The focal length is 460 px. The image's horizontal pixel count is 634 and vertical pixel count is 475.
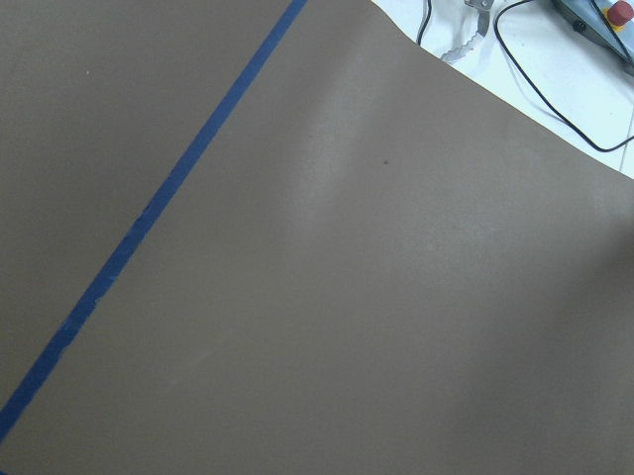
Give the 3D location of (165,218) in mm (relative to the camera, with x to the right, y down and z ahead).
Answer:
(-96, -14, 292)

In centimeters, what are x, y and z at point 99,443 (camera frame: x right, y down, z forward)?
(-11.8, 11.0, 24.9)

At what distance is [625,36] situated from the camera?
588mm

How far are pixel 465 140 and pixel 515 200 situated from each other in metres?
0.064

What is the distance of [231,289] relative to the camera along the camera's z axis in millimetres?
291

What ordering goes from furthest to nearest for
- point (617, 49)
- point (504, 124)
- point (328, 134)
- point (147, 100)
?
point (617, 49), point (504, 124), point (328, 134), point (147, 100)

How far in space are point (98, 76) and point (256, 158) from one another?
0.381 feet

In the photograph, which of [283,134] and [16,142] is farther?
[283,134]

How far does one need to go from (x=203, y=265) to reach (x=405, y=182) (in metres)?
0.162

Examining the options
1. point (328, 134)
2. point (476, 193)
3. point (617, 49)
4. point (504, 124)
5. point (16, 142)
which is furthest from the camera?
point (617, 49)

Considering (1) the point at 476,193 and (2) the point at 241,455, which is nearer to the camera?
(2) the point at 241,455

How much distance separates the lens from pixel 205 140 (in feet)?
1.029

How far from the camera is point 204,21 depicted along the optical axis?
33.9 cm

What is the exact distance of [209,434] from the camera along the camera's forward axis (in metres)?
0.264

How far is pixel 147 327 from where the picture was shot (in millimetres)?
271

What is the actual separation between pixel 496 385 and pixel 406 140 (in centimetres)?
19.2

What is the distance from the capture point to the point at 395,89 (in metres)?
0.370

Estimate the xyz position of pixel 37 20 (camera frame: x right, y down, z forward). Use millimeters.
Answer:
(-187, -147, 305)

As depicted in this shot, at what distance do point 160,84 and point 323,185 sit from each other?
0.131 meters

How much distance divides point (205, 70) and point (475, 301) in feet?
0.838

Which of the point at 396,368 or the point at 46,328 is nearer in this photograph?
the point at 46,328

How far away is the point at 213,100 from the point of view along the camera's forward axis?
32.3 cm

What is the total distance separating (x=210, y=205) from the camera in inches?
11.89
